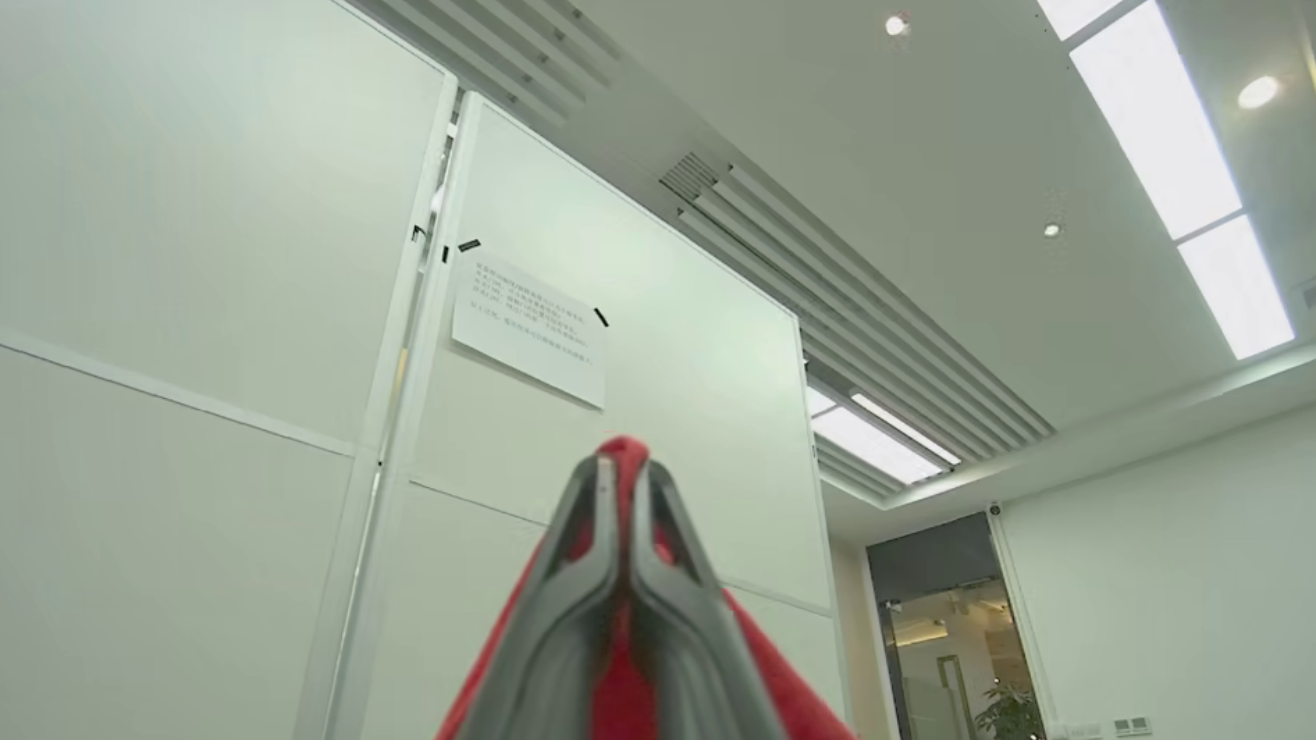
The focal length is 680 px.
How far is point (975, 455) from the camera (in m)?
3.393
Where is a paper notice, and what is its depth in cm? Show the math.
Location: (529, 330)
Opposite edges: (456, 287), (604, 361)
Apparent size = √((604 − 456)² + (361 − 287)²) = 165 px
Actual size ≈ 29.2 cm
Distance = focal length × actual size / apparent size = 680 × 29.2 / 165 = 120.3 cm
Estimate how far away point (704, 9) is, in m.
1.773
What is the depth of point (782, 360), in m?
1.568
